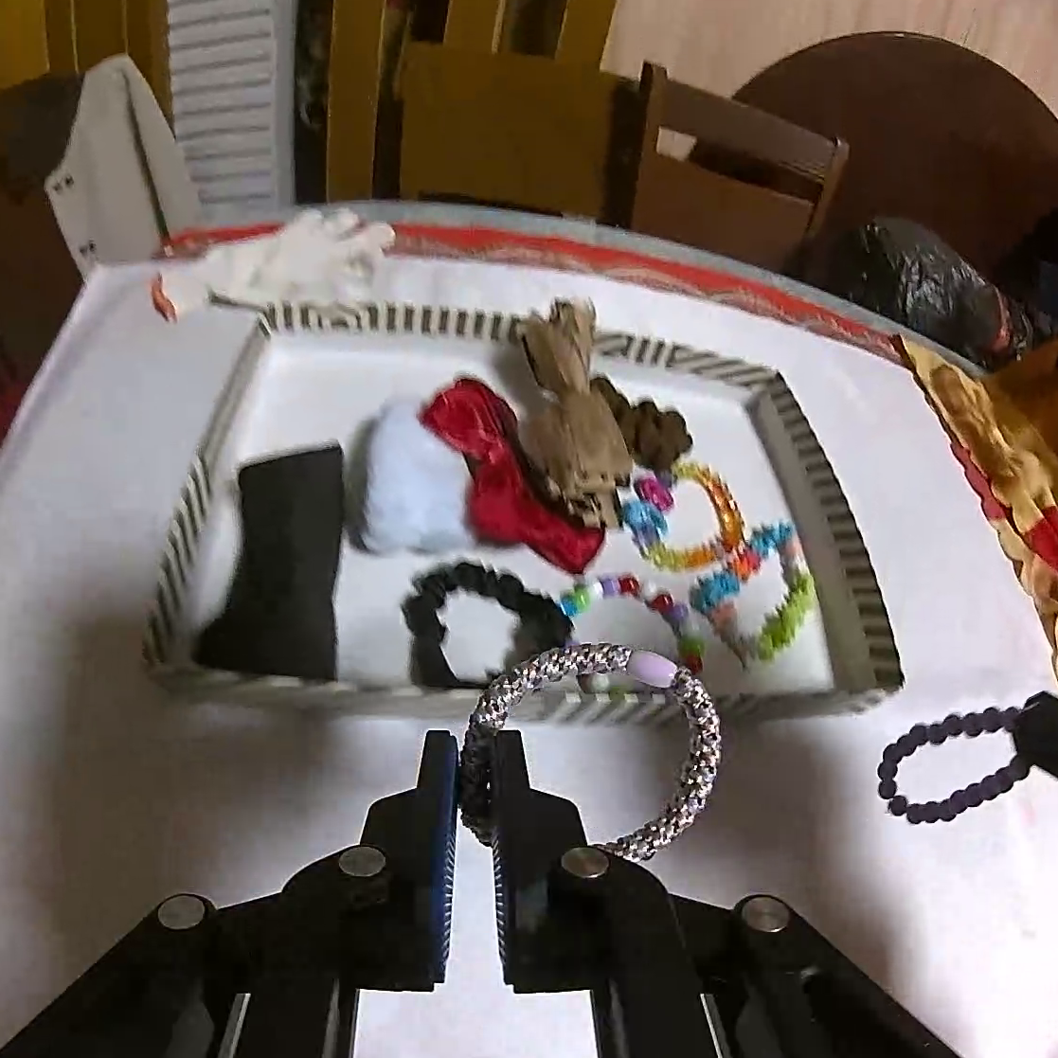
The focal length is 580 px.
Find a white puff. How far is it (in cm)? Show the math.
Location: (415, 474)
Endpoints: (365, 476), (469, 474)
Apparent size = sqrt((469 - 365)^2 + (476 - 474)^2) = 104 px
True size: about 4.5 cm
Distance from the camera = focal length * true size / apparent size = 580 * 4.5 / 104 = 25.1 cm
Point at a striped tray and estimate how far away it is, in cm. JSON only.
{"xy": [314, 371], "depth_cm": 31.3}
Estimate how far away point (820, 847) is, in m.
0.21
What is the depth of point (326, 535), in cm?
22.6
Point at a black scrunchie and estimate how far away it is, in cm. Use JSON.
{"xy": [546, 627], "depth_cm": 24.2}
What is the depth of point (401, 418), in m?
0.25
